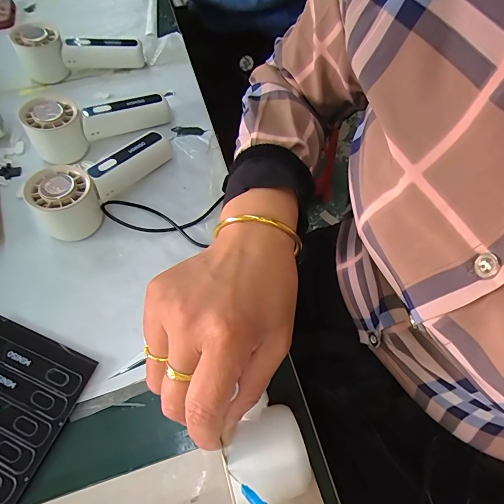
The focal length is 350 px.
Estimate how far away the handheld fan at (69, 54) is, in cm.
47.4
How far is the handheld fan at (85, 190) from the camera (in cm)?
36.3
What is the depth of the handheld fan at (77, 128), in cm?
40.2
